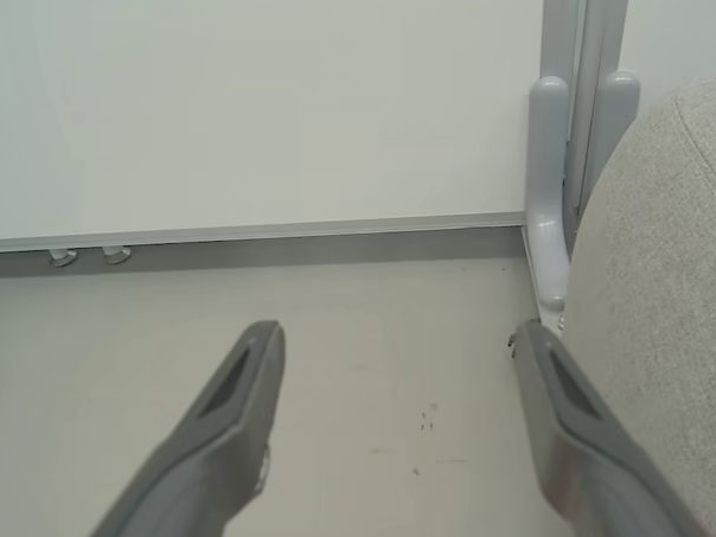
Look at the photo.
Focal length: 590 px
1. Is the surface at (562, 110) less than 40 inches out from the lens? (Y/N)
Y
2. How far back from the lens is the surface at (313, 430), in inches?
23 inches
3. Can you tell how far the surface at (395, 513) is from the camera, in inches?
19 inches
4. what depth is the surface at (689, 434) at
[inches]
8 inches
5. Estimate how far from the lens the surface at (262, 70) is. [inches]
24 inches
